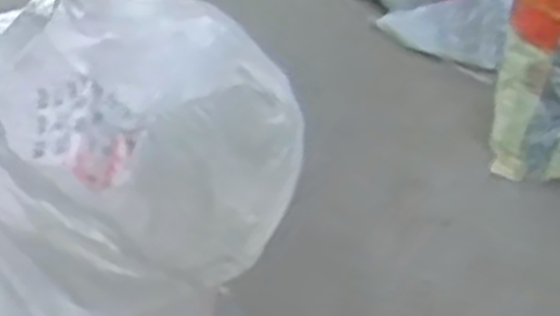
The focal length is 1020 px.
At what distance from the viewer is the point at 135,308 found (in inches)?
33.62

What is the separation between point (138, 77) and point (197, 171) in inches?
4.57

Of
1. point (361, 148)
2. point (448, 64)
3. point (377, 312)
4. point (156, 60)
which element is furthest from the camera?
point (448, 64)

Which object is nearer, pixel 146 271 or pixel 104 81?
pixel 146 271

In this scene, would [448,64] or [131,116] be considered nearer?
[131,116]

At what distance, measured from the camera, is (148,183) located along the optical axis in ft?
2.940

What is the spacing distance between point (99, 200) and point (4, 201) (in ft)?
0.264

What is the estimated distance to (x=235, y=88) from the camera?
3.113ft

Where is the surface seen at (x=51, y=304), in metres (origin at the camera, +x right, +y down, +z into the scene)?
(-0.187, 0.120, 0.828)

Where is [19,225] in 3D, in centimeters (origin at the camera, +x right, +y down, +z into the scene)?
(-22.3, 5.7, 86.6)

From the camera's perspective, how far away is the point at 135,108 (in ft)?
3.174

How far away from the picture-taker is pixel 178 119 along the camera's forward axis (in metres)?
0.925

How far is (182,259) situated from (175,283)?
27mm

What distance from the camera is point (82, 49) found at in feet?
3.180

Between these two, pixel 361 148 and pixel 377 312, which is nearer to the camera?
pixel 377 312

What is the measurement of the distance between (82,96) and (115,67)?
0.052 meters

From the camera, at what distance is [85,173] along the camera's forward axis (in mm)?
987

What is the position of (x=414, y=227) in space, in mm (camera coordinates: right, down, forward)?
(200, 104, 1538)

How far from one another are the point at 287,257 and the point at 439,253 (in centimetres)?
25.5

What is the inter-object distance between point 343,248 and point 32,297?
710 millimetres

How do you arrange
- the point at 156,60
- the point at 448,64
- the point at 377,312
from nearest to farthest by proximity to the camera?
the point at 156,60 < the point at 377,312 < the point at 448,64

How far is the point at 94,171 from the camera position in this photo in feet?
3.215

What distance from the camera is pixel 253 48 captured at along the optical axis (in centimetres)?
92.8
